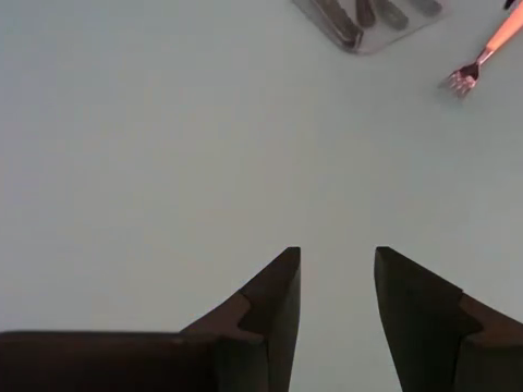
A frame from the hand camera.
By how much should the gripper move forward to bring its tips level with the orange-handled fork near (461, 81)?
The orange-handled fork near (461, 81) lies ahead of the gripper tips, along the gripper axis, by 273 mm.
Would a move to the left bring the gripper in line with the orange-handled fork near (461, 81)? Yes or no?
no
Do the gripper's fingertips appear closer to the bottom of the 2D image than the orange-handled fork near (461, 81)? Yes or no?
Yes.
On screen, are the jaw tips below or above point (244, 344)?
The jaw tips appear above point (244, 344) in the image.
